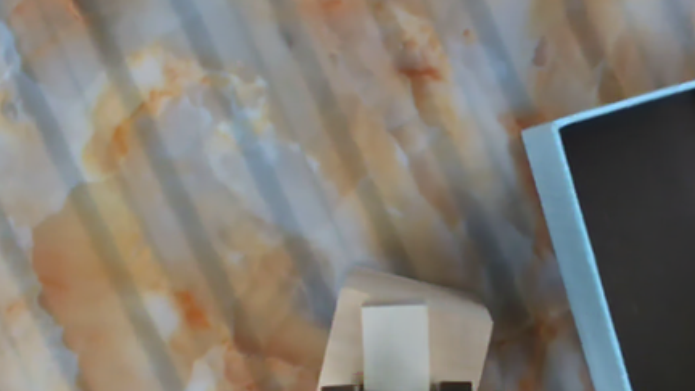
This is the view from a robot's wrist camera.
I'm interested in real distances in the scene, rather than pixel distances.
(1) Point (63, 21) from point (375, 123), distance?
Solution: 147 millimetres
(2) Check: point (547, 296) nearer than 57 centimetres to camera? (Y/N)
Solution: Y
